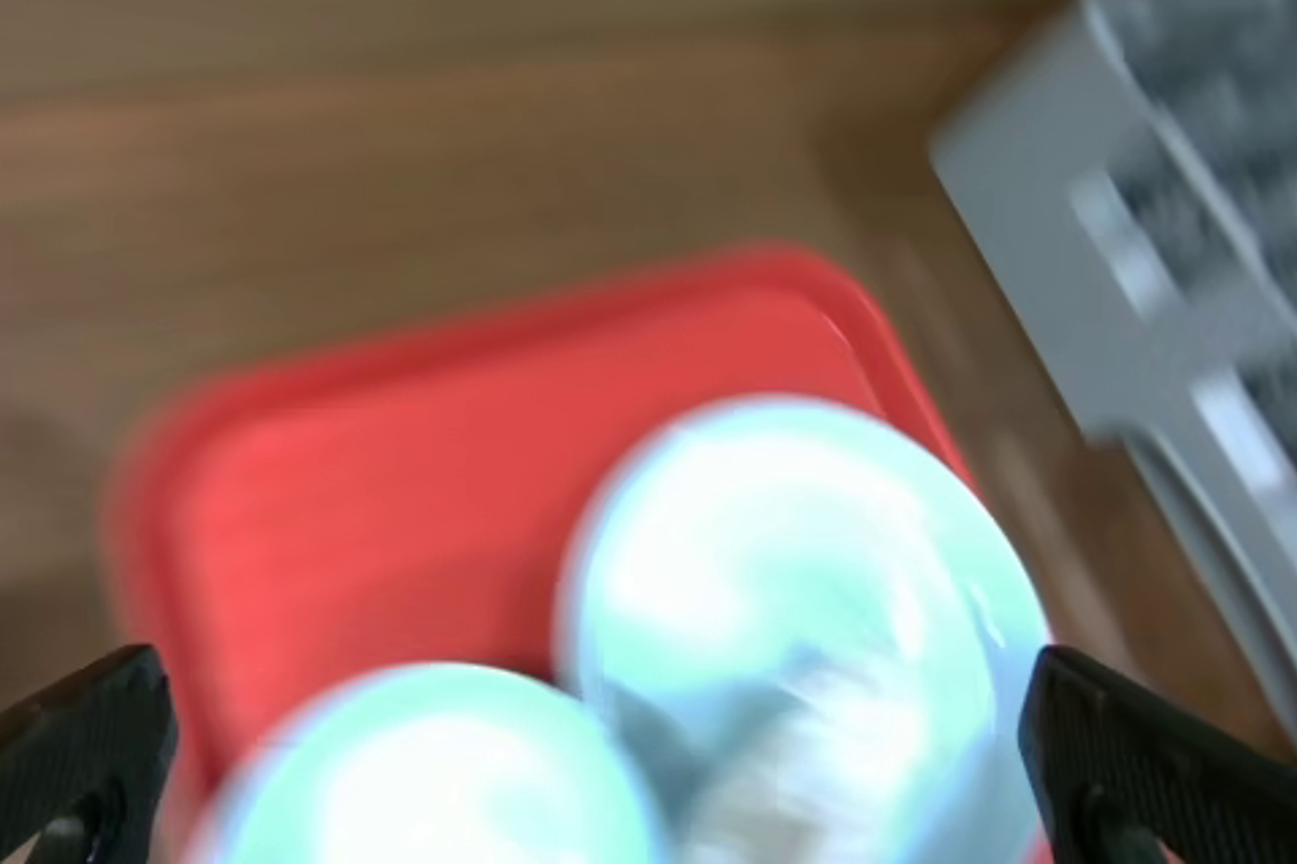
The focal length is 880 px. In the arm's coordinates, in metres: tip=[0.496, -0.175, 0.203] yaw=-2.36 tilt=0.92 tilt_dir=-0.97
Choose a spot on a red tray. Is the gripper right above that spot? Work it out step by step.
Red tray: pixel (353, 494)
Spot straight below the gripper: (462, 753)
Offset right in the picture: about -0.040 m
Offset up in the picture: about 0.083 m
Picture right, in the arm's axes = (cos(yaw), sin(yaw)) = (cos(-2.36), sin(-2.36)) = (-0.710, -0.704)
Picture up, in the arm's axes = (-sin(yaw), cos(yaw)) = (0.704, -0.710)
Move = offset right * picture right + offset up * picture up = -0.040 * (-0.710, -0.704) + 0.083 * (0.704, -0.710) = (0.087, -0.031) m
New position = tip + move = (0.496, -0.175) + (0.087, -0.031) = (0.583, -0.206) m
Length of the move = sqrt(0.087^2 + (-0.031)^2) = 0.092 m
Lined up (within 0.02 m)? 0.092 >= 0.02, so no
